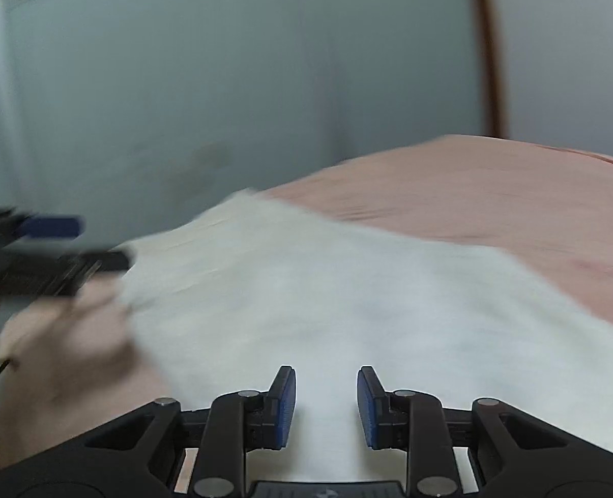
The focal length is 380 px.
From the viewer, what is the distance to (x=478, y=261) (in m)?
0.278

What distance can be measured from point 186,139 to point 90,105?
0.789ft

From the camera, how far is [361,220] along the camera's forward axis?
44.4 cm

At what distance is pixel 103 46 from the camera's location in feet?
2.056

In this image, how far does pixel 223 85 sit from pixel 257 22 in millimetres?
198

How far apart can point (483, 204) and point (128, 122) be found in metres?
0.692

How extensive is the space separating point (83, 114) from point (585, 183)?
2.979 ft

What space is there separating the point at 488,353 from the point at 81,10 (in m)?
0.881

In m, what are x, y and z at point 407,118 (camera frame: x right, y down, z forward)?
(0.348, -0.470, 1.267)

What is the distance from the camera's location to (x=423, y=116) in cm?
131.7

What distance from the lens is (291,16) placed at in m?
0.891

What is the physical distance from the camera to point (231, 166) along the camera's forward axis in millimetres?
903

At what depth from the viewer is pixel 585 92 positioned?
103.5cm

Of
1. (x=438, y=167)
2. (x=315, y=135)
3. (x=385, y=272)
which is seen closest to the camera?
(x=385, y=272)

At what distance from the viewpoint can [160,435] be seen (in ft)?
0.234

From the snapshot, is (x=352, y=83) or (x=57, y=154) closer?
(x=57, y=154)

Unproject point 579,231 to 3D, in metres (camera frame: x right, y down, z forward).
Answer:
(0.303, -0.029, 0.346)

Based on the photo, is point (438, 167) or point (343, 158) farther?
point (343, 158)

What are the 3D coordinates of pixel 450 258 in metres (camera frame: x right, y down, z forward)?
(0.113, 0.006, 0.284)

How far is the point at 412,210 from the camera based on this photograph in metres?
0.448

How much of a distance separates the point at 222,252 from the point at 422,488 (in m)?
0.363

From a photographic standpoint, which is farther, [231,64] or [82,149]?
[231,64]

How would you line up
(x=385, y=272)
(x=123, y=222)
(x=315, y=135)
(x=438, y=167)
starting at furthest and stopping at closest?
1. (x=315, y=135)
2. (x=123, y=222)
3. (x=438, y=167)
4. (x=385, y=272)
